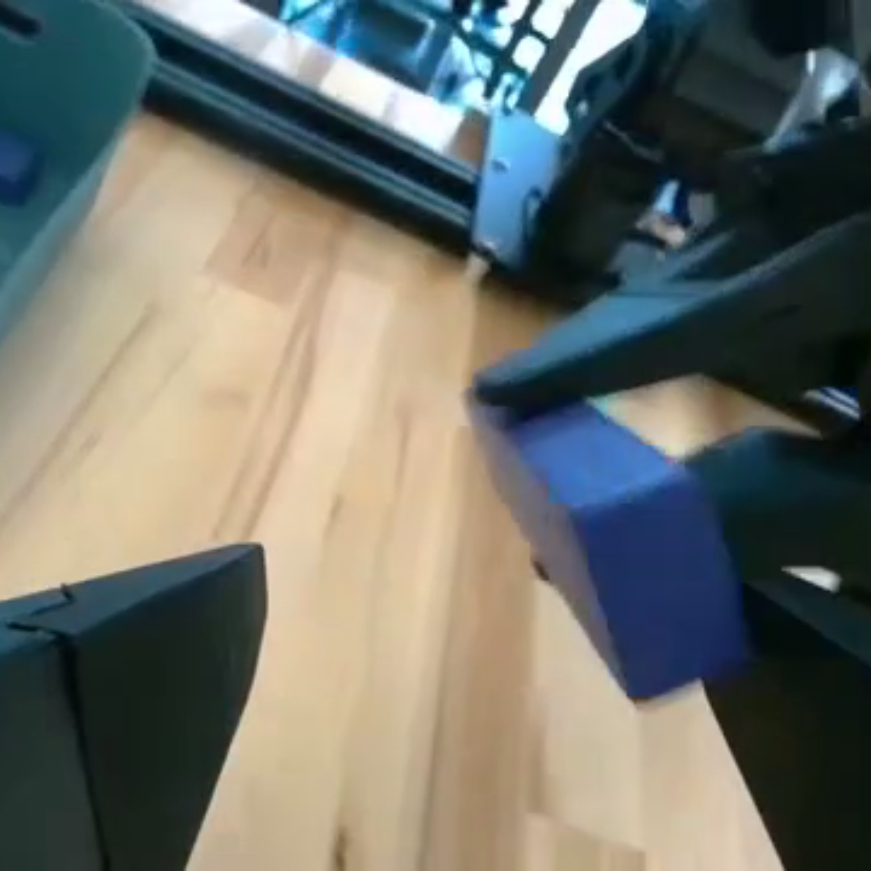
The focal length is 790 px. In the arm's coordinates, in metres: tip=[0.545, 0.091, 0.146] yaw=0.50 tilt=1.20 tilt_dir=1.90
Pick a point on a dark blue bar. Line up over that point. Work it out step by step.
Dark blue bar: pixel (613, 545)
Going straight down, the gripper lands at: (474, 581)
Error right in the picture ≈ 0.004 m
Error up in the picture ≈ -0.011 m, ignoring height (the point only appears above the landing spot because of the viewpoint)
Picture right, in the arm's axes = (cos(yaw), sin(yaw)) = (cos(0.50), sin(0.50)) = (0.878, 0.479)
Picture up, in the arm's axes = (-sin(yaw), cos(yaw)) = (-0.479, 0.878)
Move = error right × picture right + error up × picture up = 0.004 × (0.878, 0.479) + (-0.011) × (-0.479, 0.878) = (0.009, -0.008) m
New position = tip + move = (0.545, 0.091) + (0.009, -0.008) = (0.554, 0.083) m
Distance to move = √(0.009² + (-0.008)²) = 0.012 m
Lined up before moving (within 0.02 m)? 0.012 < 0.02, so yes
